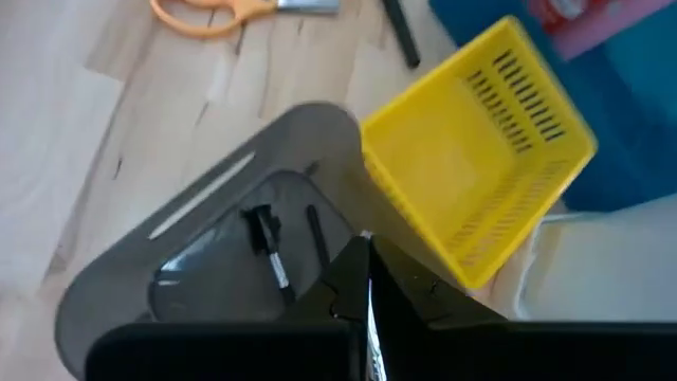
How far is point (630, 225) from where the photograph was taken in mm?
207

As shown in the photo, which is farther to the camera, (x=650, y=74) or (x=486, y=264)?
(x=650, y=74)

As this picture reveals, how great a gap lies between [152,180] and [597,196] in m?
0.322

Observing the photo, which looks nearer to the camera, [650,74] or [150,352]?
[150,352]

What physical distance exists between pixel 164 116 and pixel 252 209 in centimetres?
7.6

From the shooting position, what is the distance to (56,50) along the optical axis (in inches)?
7.52

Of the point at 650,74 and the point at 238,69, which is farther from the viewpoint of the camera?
the point at 650,74

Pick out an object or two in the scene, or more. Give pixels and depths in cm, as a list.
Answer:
- thin dark brush (269,249): 21.0 cm

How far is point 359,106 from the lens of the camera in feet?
0.817

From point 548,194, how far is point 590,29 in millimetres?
144

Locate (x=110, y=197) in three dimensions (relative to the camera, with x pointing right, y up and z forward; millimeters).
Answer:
(-128, -2, 189)

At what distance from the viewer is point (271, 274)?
0.690 ft

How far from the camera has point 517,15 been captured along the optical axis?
0.763 feet

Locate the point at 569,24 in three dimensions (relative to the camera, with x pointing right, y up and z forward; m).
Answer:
(0.163, 0.120, 0.241)

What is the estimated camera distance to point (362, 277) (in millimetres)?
75

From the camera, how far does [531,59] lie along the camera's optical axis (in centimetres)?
23.5

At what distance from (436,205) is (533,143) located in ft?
0.312

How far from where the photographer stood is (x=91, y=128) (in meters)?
0.191
